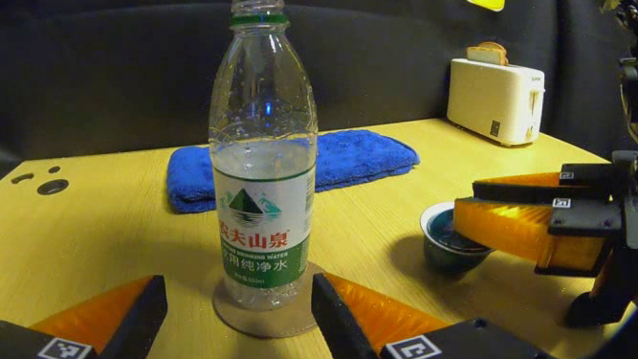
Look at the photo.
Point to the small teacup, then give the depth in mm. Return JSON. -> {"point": [445, 251], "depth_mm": 229}
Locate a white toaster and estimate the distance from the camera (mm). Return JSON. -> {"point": [495, 98], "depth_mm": 530}
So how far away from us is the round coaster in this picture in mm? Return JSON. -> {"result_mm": 201}
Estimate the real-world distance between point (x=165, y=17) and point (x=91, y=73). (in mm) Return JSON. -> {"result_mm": 150}
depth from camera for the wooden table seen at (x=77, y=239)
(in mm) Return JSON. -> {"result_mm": 252}
